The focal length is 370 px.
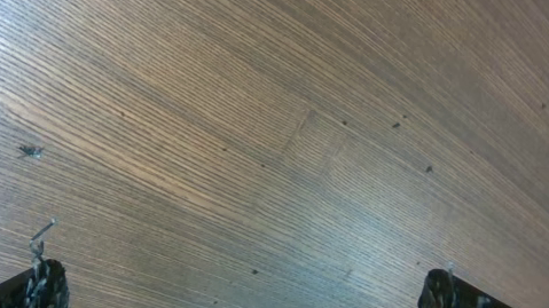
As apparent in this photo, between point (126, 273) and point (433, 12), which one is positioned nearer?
point (126, 273)

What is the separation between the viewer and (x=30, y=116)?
7.68 inches

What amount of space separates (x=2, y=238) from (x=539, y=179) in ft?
1.466

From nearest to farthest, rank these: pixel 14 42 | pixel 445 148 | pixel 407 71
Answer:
1. pixel 14 42
2. pixel 407 71
3. pixel 445 148

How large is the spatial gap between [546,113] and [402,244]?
0.630 ft

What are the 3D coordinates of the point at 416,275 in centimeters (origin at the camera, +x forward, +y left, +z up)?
(33.1, -12.3, -10.6)

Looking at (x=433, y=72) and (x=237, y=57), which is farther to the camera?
(x=433, y=72)

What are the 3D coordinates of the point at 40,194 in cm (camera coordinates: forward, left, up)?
(20.3, 13.4, -2.3)

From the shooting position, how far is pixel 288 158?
0.263 metres

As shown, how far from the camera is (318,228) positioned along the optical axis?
282 millimetres

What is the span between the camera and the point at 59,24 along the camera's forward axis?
194 millimetres

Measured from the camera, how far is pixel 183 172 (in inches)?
9.23

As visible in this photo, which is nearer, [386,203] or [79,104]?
[79,104]

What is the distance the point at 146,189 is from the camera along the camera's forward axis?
0.744 feet

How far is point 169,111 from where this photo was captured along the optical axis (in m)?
0.225

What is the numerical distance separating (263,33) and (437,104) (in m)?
0.159

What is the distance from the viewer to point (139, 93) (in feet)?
0.709

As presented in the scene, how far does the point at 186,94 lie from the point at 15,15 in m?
0.099

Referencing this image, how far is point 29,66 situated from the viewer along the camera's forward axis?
19.1cm

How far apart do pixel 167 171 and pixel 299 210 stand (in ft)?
0.328

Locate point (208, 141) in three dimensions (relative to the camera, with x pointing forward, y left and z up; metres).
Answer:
(0.238, 0.043, 0.008)

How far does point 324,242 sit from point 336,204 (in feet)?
0.099

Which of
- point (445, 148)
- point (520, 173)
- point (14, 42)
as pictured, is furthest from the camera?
point (520, 173)
